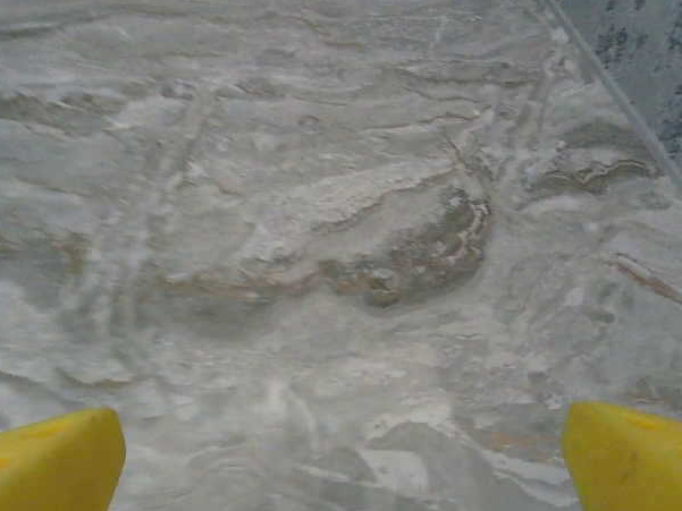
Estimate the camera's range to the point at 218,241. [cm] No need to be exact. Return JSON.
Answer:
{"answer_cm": 27}
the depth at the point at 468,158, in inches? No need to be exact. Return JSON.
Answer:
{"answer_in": 12}
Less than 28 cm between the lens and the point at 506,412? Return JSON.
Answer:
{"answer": true}
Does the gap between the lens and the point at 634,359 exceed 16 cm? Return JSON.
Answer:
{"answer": true}
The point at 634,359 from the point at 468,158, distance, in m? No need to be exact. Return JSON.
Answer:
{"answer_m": 0.16}
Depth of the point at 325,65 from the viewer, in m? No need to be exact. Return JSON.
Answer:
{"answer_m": 0.35}
